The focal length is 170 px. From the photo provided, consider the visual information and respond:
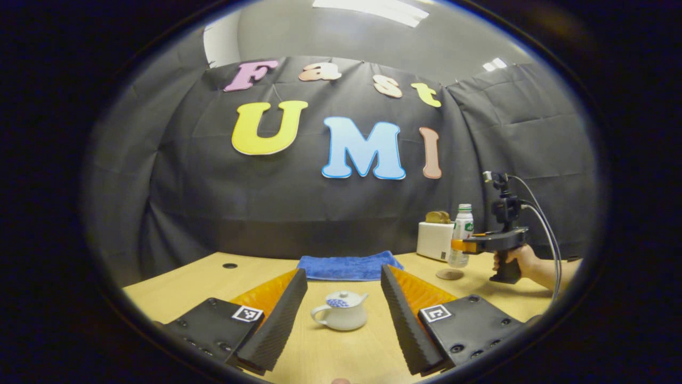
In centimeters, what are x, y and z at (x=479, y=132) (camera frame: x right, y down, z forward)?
(88.9, -48.2, 75.7)

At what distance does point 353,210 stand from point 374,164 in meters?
0.26

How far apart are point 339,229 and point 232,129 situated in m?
0.75

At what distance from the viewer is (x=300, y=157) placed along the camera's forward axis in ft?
2.29

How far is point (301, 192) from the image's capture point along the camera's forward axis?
2.242ft

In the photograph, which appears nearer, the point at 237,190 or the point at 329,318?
the point at 329,318

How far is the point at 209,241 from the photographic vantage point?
1.973ft

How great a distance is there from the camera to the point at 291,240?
66.4 centimetres

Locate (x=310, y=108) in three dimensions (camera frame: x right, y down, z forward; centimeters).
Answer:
(-15.8, -51.0, 73.8)

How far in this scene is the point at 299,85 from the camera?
2.450 ft

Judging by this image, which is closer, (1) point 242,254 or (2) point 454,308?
(2) point 454,308

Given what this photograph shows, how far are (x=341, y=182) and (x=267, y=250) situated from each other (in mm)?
464

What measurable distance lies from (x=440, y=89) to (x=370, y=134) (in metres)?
0.93

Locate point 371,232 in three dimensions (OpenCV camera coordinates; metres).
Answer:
(0.126, 0.169, 0.714)

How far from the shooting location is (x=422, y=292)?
91mm

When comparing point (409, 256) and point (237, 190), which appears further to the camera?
point (409, 256)

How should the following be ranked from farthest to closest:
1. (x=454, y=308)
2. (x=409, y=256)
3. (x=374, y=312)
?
(x=409, y=256), (x=374, y=312), (x=454, y=308)

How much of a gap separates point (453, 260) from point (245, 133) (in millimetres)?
979

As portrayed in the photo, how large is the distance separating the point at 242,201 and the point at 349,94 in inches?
32.46

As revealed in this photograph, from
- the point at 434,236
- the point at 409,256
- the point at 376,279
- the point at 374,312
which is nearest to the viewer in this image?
the point at 374,312

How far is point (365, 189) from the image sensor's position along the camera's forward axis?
727mm

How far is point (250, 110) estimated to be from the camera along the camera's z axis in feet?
2.20

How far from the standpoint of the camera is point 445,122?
866mm
